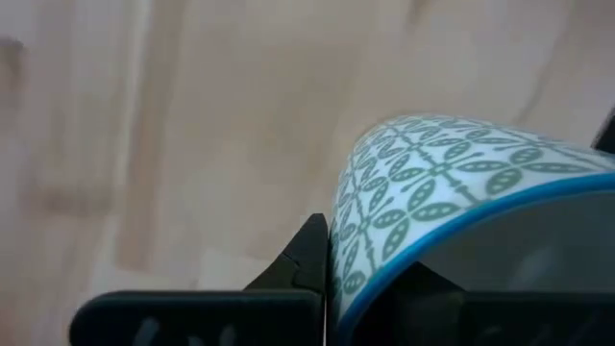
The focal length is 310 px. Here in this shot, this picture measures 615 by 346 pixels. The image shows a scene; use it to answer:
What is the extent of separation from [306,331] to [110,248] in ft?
0.51

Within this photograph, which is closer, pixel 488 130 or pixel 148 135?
pixel 488 130

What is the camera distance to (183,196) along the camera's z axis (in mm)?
151

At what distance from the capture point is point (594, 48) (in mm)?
151

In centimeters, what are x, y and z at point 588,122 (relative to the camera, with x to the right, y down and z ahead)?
(14.8, -2.8, 16.4)

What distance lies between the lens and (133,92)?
133 millimetres

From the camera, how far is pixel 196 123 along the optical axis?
14.1 centimetres

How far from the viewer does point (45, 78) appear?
0.419 ft

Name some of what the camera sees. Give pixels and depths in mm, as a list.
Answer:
- green-patterned mug (432,183): 71 mm

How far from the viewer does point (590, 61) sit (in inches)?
6.01

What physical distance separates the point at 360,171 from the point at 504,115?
0.10 meters

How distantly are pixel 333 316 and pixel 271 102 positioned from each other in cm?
10.2

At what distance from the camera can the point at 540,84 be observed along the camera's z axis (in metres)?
0.15

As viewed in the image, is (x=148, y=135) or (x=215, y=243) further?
(x=215, y=243)

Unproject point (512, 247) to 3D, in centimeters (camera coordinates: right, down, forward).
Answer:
(7.6, 2.7, 11.5)

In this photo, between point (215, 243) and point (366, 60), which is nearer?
point (366, 60)

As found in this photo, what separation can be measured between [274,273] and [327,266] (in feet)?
0.04

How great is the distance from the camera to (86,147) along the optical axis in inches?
5.44
